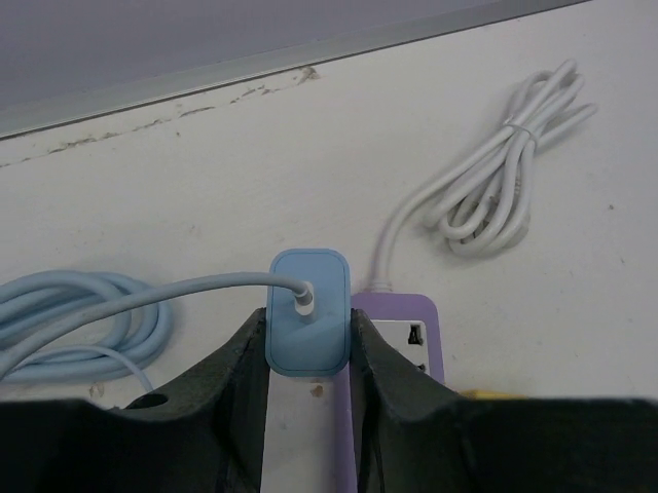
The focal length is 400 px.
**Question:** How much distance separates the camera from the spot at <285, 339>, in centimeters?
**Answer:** 12.9 cm.

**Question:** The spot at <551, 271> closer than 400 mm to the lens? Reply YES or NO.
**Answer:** YES.

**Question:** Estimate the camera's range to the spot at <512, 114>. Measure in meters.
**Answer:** 0.280 m.

